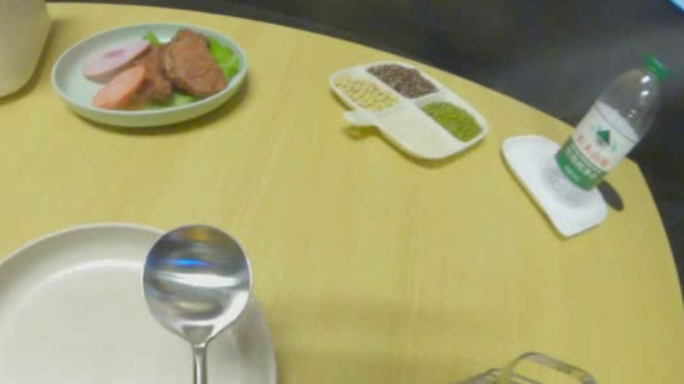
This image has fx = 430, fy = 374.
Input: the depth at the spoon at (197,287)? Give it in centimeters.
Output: The spoon at (197,287) sits about 16.5 centimeters away.
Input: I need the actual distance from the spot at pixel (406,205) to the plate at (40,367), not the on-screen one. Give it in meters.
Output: roughly 0.331 meters
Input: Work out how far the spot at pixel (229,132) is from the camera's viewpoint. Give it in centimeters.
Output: About 40.8 centimeters.
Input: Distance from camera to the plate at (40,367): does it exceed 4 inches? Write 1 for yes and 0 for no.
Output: 1
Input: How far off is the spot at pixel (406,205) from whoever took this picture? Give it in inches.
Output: That's 15.5 inches.
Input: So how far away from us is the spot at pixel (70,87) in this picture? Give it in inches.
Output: 15.7 inches, roughly.
